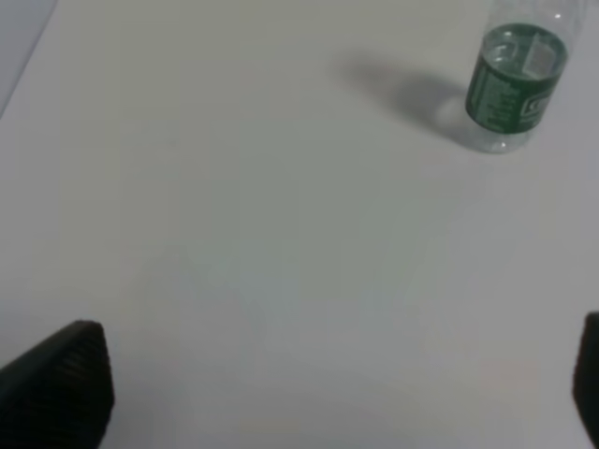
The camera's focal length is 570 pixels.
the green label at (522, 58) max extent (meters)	0.079
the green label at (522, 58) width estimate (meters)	0.054
